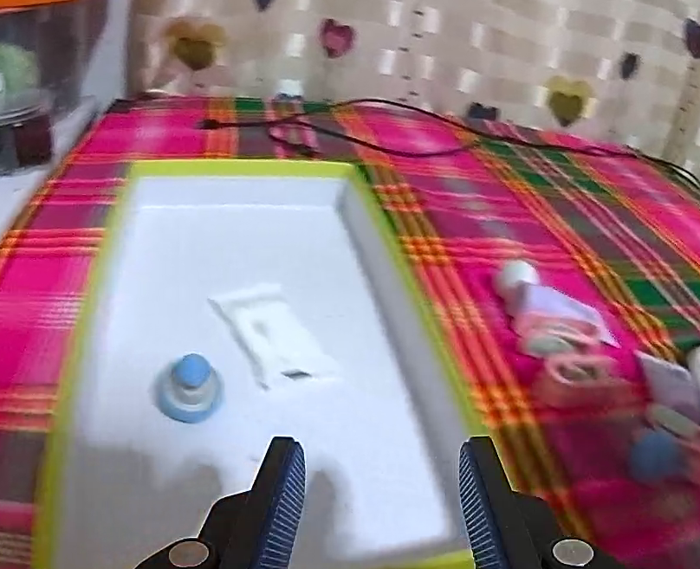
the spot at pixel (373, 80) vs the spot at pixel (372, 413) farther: the spot at pixel (373, 80)
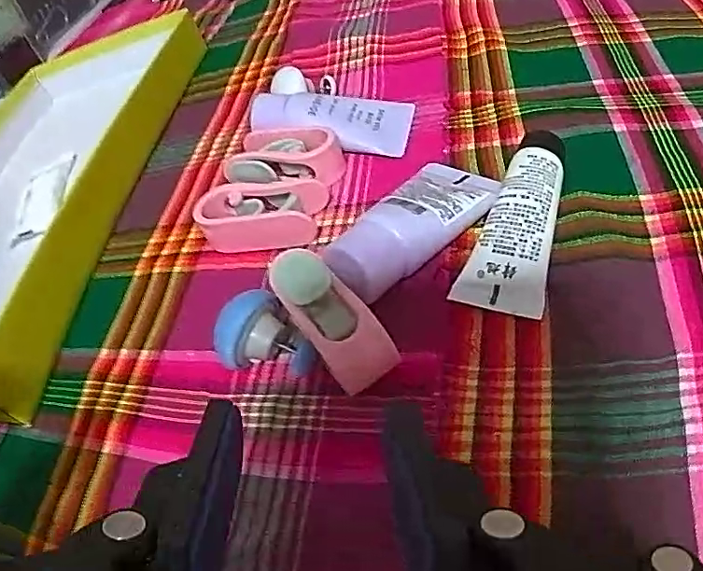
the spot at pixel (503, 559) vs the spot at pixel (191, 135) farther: the spot at pixel (191, 135)
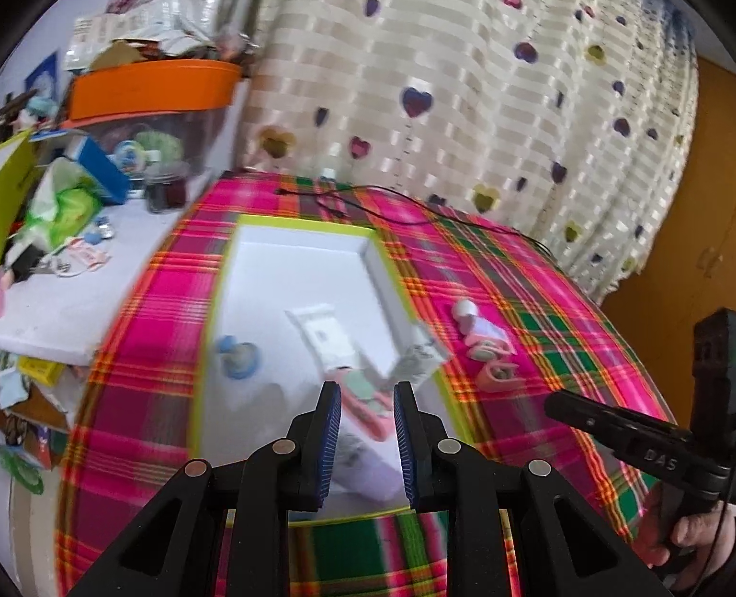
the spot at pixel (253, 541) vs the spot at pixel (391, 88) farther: the spot at pixel (391, 88)
